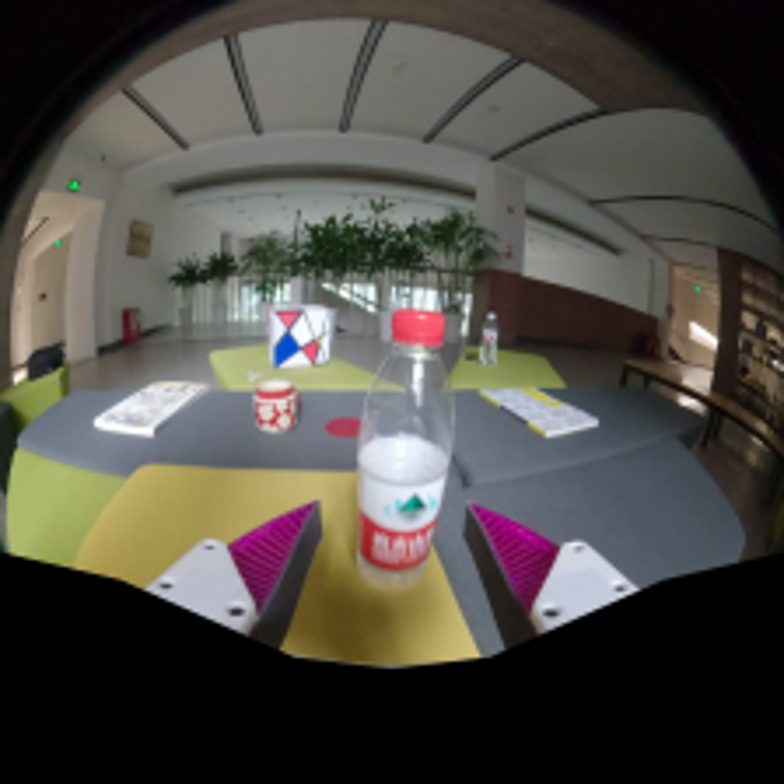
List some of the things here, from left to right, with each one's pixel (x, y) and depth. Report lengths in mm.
- book: [141, 414]; 559 mm
- green potted plant: [187, 274]; 4991 mm
- red and white cup: [278, 404]; 576 mm
- colorful geometric box: [299, 334]; 1038 mm
- red round coaster: [344, 425]; 648 mm
- clear plastic water bottle: [407, 432]; 184 mm
- clear plastic water bottle: [488, 355]; 1295 mm
- book: [547, 414]; 750 mm

